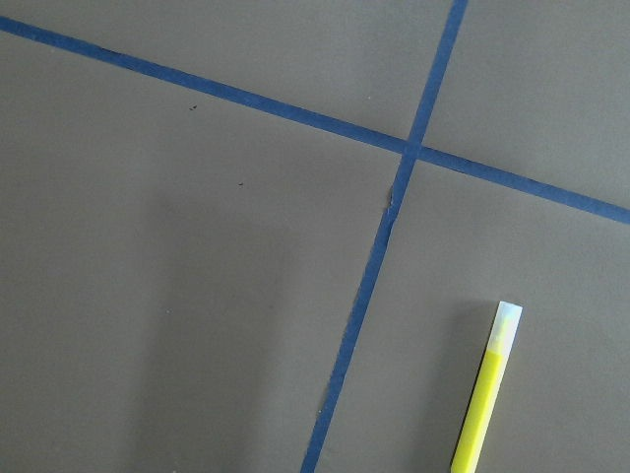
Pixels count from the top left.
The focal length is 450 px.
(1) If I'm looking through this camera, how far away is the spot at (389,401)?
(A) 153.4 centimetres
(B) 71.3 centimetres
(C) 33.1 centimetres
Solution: (C)
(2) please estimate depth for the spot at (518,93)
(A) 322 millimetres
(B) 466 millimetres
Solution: (A)
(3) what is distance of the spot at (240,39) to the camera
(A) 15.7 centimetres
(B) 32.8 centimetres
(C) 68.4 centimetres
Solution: (B)
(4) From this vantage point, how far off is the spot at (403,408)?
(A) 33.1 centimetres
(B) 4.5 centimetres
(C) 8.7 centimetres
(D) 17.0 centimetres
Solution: (A)
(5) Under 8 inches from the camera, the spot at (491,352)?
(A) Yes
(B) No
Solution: (B)
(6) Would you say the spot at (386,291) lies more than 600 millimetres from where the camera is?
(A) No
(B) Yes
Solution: (A)
